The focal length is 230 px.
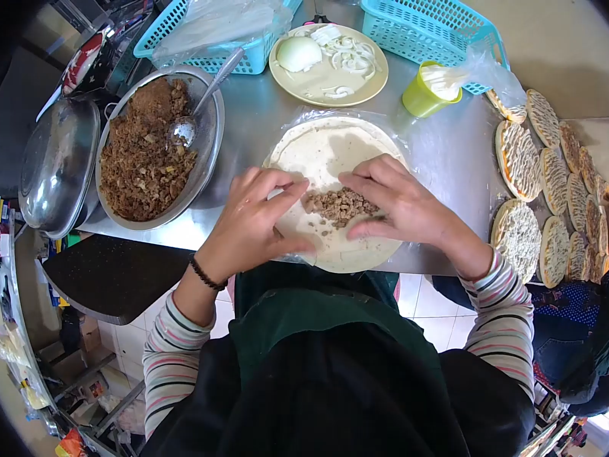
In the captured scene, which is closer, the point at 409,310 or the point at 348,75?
the point at 348,75

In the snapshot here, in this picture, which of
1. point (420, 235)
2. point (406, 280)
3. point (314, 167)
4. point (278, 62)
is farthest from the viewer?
point (406, 280)

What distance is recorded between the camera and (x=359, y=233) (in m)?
0.261

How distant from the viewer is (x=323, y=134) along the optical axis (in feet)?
0.908

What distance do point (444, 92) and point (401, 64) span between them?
0.149 metres

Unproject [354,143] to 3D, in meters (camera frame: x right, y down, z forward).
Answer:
(0.061, -0.108, 0.275)

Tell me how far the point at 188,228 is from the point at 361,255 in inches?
10.14

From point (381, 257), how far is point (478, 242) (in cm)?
13.2

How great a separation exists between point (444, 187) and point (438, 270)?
0.164 metres

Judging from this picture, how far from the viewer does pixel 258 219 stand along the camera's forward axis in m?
0.221

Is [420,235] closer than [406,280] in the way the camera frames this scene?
Yes

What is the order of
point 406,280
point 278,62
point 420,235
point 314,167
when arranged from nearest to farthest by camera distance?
point 420,235 < point 314,167 < point 278,62 < point 406,280

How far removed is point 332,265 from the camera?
0.290m

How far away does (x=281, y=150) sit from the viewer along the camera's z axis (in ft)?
0.905

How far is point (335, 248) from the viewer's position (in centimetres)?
28.1

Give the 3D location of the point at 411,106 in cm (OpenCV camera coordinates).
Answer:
(17.5, -20.8, 32.5)

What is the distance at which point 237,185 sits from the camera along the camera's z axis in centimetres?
24.1

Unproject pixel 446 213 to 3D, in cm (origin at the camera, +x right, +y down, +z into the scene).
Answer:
(16.3, -1.9, 23.5)

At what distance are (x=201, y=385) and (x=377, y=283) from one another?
381 mm

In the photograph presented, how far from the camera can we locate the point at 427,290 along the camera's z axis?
1.049m

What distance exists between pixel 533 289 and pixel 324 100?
0.756 m

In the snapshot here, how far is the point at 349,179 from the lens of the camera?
253 millimetres
